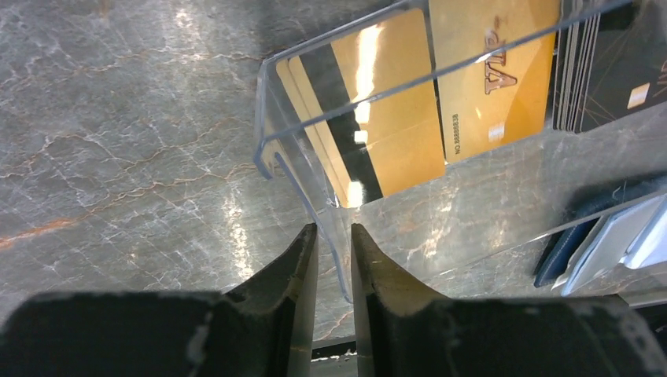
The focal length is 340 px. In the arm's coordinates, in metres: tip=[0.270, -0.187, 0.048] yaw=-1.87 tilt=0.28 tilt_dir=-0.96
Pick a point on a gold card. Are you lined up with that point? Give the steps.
Gold card: at (494, 92)
Where the gripper would land: (322, 181)
Gap right in the image ≈ 0.083 m
Gap up in the image ≈ 0.044 m
Image right, in the arm's axes = (cos(yaw), sin(yaw)) = (cos(-1.87), sin(-1.87)) = (-0.295, -0.956)
Image up, in the arm's axes = (-sin(yaw), cos(yaw)) = (0.956, -0.295)
Move = gap right · image right + gap up · image up = 0.083 · (-0.295, -0.956) + 0.044 · (0.956, -0.295) = (0.018, -0.092) m
New position = tip + move = (0.270, -0.187) + (0.018, -0.092) = (0.288, -0.279) m
Distance to move = √(0.018² + (-0.092)²) = 0.094 m
Lined up (within 0.02 m)? 0.094 ≥ 0.02, so no
